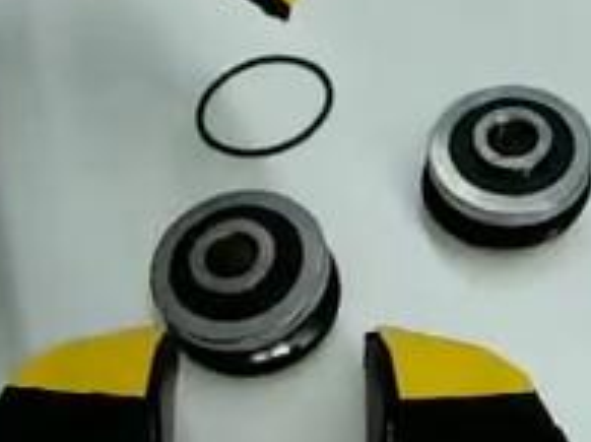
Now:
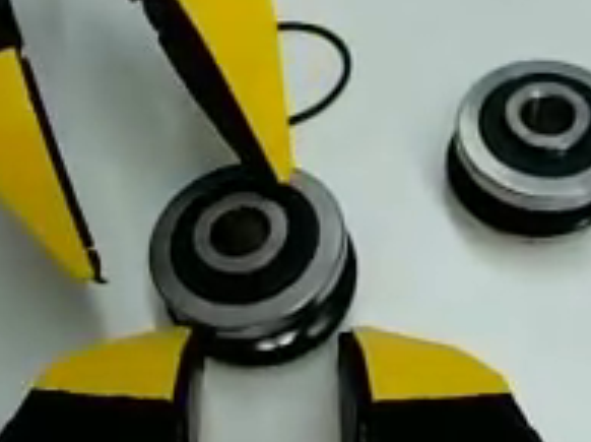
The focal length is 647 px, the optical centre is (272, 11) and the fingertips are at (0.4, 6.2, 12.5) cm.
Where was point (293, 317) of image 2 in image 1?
[283, 330]
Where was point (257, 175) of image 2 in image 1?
[245, 202]
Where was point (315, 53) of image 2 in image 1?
[298, 86]
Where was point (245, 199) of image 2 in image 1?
[235, 225]
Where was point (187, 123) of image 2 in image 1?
[178, 157]
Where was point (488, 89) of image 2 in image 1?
[457, 116]
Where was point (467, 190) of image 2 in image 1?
[441, 209]
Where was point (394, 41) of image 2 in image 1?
[372, 70]
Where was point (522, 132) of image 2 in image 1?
[489, 155]
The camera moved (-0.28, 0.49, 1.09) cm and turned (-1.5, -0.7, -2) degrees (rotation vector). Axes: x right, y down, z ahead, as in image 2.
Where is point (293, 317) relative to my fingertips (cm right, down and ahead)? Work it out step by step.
In image 1: (283, 330)
Lens distortion: too large to triangulate
Estimated depth ≈ 11.4 cm
Right of the camera ≈ 0.4 cm
Down from the camera ≈ 5.8 cm
From the fingertips = (right, down, depth) − fingertips = (0.4, 5.8, 11.4) − (0.4, 6.2, 12.5) = (0.0, -0.4, -1.1) cm
Is that point where the fingertips would close? yes
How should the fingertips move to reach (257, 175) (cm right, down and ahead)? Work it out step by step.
In image 1: (245, 202)
Lens distortion: too large to triangulate
Estimated depth ≈ 13.6 cm
Right of the camera = (x − centre x) × depth ÷ focal length = (257 − 272) × 13.6 ÷ 647 = -0.3 cm
Down from the camera = (y − centre y) × depth ÷ focal length = (175 − 11) × 13.6 ÷ 647 = 3.4 cm
From the fingertips = (right, down, depth) − fingertips = (-0.3, 3.4, 13.6) − (0.4, 6.2, 12.5) = (-0.7, -2.8, 1.1) cm
Is that point where the fingertips would close? no
